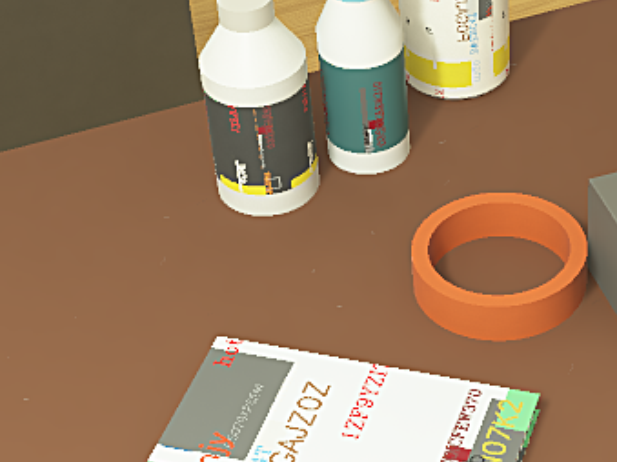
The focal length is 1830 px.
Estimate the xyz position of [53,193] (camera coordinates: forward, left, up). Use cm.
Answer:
(107.2, 14.7, 2.1)

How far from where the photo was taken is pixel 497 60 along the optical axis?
109.8cm

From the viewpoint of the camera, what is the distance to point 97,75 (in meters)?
2.467

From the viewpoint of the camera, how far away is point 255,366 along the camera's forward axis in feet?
3.046

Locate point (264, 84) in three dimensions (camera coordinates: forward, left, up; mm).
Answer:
(984, 23, 78)

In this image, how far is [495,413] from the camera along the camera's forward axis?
0.887 m

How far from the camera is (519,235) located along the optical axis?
100.5 cm

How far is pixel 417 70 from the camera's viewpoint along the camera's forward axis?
1.103m

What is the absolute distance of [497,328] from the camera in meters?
0.938

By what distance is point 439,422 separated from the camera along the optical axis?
886 millimetres

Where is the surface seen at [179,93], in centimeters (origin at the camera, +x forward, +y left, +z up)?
(252.6, 17.6, 18.8)

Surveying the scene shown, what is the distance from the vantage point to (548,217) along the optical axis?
3.224 ft
